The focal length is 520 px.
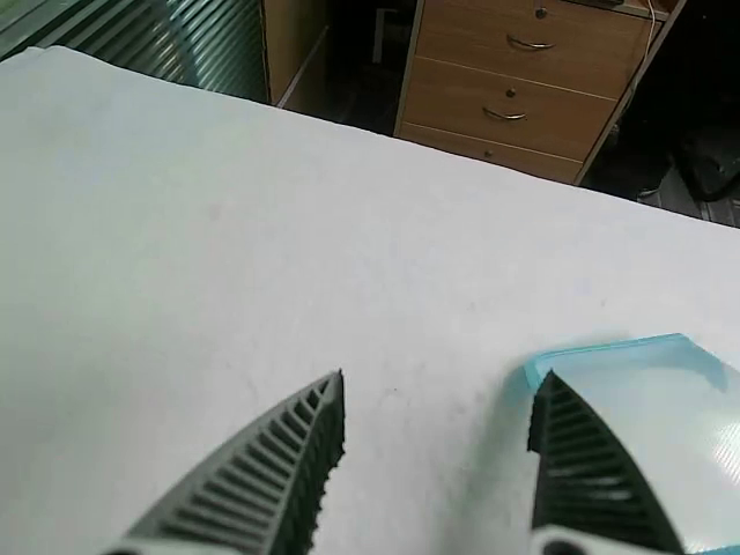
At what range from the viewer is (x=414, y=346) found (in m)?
0.41

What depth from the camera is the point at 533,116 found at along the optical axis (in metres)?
1.29

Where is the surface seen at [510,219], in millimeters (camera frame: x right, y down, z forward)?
(136, -59, 509)

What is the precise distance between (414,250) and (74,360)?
28.1cm

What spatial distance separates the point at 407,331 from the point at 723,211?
1751mm

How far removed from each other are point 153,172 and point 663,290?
482 millimetres

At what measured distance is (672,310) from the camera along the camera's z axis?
0.46m

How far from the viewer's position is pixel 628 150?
1.82 m

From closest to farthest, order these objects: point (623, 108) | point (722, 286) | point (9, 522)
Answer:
1. point (9, 522)
2. point (722, 286)
3. point (623, 108)

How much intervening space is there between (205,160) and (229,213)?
0.08 m

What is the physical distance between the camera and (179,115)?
54.5cm

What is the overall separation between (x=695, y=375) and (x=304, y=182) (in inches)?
14.37

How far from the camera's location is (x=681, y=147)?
186.1 cm

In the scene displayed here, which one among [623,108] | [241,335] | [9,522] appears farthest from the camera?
[623,108]

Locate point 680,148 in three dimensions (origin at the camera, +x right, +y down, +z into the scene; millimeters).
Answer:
(1095, -462, 1854)

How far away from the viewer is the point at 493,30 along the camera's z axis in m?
1.16

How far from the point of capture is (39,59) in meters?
0.57

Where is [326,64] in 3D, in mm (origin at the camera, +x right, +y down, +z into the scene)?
(-135, -656, 1596)

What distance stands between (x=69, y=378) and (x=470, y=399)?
0.930 ft

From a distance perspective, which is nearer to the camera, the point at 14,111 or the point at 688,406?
the point at 688,406

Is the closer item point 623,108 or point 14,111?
point 14,111

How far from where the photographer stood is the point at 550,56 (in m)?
1.18

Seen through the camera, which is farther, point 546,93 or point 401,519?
point 546,93
